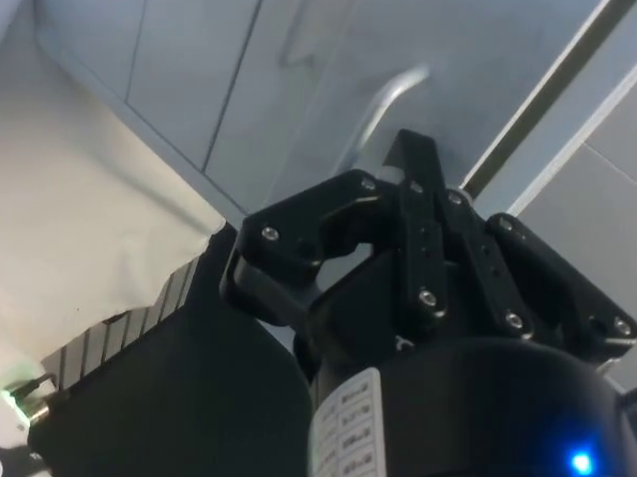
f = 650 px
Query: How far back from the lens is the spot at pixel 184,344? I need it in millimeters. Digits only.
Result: 1165
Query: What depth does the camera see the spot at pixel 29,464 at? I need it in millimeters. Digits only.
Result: 674
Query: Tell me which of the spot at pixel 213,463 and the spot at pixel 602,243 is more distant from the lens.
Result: spot at pixel 602,243
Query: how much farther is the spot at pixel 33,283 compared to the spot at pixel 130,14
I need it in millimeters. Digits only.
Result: 306
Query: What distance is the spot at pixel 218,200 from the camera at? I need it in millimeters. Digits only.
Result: 435
